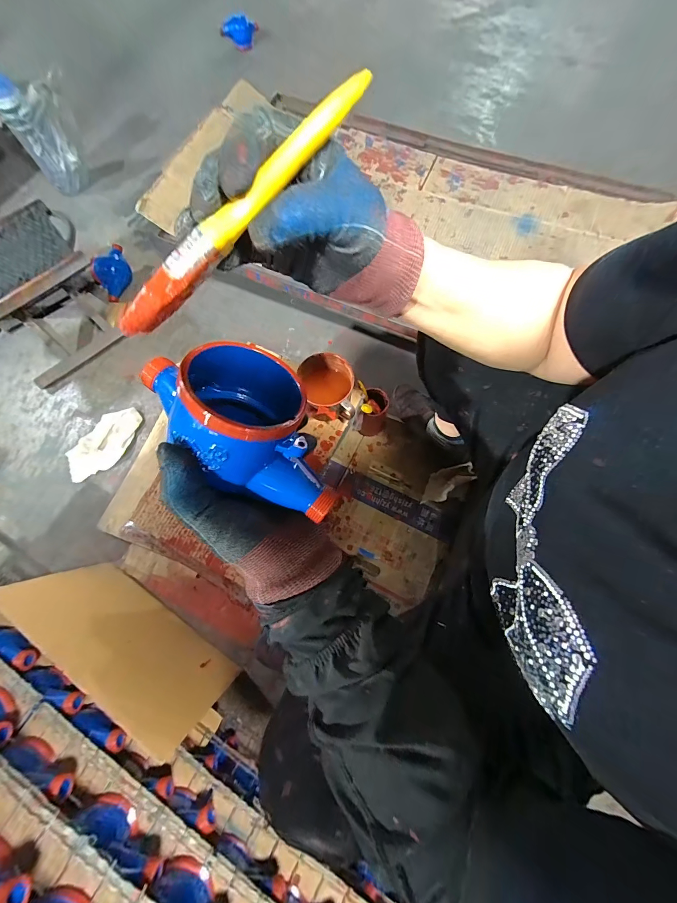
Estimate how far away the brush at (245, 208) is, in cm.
16.8
